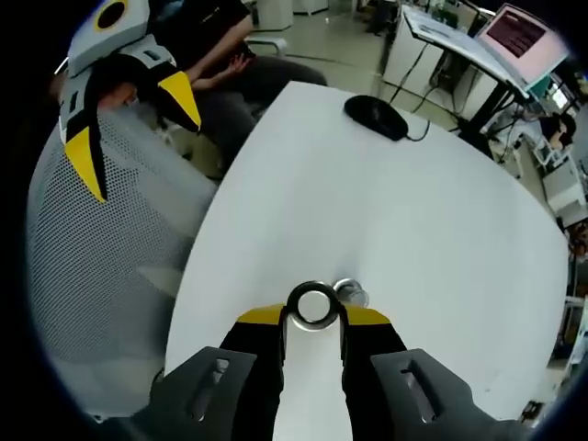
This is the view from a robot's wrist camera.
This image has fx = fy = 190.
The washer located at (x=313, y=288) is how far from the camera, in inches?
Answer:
Roughly 5.1 inches
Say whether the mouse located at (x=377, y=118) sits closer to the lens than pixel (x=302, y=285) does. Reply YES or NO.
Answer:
NO
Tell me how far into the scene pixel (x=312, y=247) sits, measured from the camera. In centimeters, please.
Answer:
Roughly 22.6 centimeters
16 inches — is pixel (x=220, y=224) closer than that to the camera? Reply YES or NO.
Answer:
YES
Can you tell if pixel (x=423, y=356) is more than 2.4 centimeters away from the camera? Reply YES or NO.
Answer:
YES
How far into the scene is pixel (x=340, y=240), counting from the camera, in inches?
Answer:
Roughly 9.0 inches
